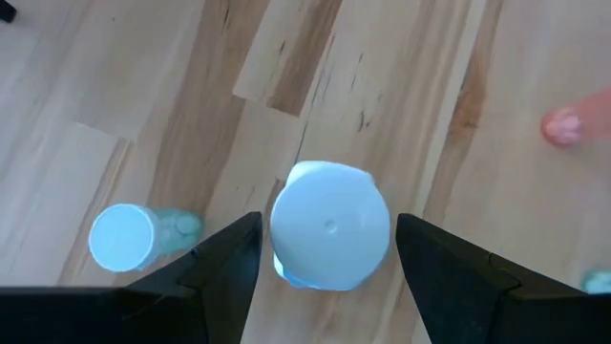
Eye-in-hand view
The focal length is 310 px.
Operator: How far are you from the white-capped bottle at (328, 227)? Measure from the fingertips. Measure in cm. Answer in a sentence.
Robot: That's about 1.7 cm.
